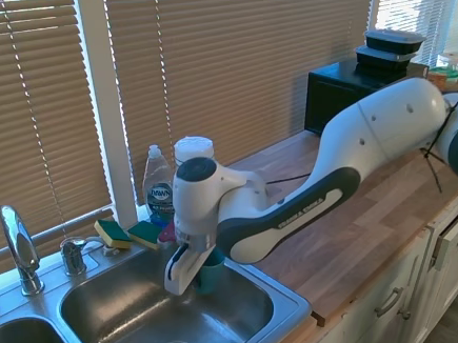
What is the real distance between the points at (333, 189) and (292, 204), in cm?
6.8
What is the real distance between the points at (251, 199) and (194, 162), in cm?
12.4
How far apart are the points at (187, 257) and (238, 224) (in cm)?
17.6
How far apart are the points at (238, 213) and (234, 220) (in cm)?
1.7
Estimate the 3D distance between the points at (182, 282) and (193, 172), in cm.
23.3
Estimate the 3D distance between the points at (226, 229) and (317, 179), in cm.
16.9
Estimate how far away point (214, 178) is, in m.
0.741
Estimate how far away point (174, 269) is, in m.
0.810
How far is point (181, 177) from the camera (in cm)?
74.7
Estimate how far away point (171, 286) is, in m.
0.830
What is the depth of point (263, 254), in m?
0.721
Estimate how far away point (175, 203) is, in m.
0.774
